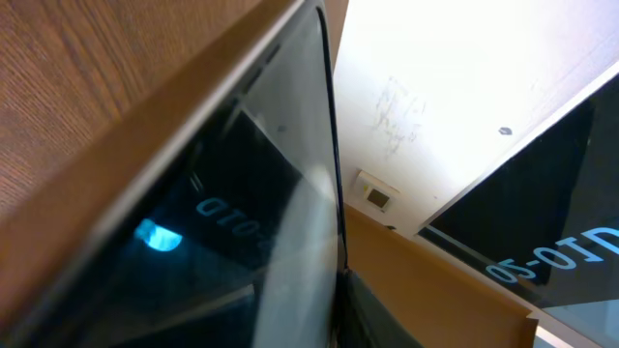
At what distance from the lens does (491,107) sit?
0.515 metres

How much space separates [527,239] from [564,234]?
0.080m

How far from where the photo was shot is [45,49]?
17.6cm

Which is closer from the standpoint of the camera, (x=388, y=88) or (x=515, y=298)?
(x=388, y=88)

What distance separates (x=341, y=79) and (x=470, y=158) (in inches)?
11.94

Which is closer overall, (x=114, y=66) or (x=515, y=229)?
(x=114, y=66)

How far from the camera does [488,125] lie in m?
0.542

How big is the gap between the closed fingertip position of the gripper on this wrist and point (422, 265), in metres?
0.919

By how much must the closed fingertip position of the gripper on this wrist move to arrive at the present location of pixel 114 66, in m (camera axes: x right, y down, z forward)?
(-0.136, -0.110, 0.123)

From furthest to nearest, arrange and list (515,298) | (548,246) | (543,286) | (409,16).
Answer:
(515,298), (543,286), (548,246), (409,16)

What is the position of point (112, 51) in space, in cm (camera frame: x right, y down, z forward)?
(-13.3, -8.3, 21.1)

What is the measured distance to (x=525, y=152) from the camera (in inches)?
21.22

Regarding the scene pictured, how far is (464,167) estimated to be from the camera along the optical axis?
0.647 metres

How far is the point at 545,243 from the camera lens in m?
0.674

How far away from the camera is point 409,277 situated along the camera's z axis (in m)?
0.897

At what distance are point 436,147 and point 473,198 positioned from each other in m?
0.160

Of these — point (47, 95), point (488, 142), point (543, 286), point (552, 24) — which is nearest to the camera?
point (47, 95)

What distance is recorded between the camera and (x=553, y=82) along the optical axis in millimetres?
434

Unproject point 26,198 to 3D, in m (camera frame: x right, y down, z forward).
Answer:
(-0.193, 0.016, 0.212)

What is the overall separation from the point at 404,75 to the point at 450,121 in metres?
0.122

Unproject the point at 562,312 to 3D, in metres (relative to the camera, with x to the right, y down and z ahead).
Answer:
(0.678, 0.370, 0.833)

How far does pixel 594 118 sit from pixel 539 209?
238mm

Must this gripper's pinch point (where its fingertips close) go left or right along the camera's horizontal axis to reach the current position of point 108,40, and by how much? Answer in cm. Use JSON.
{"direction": "left", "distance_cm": 13.1}

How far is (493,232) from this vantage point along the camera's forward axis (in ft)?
2.446

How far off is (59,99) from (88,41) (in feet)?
0.135

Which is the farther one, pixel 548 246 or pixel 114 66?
pixel 548 246

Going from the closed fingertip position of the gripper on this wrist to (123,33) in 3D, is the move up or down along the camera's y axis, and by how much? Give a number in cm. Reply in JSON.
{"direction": "up", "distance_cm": 13.0}
